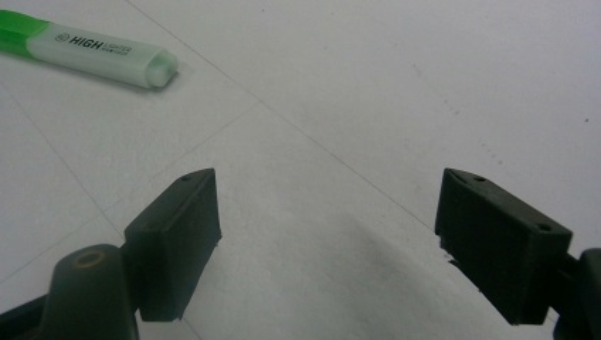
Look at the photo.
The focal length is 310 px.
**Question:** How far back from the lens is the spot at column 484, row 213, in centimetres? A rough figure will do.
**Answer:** 8 cm

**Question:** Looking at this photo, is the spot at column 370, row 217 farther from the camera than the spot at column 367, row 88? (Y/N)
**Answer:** N

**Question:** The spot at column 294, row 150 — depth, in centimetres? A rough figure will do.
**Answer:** 15 cm

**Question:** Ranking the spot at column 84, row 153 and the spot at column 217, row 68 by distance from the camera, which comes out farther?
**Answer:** the spot at column 217, row 68

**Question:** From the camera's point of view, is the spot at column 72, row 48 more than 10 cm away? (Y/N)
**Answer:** Y

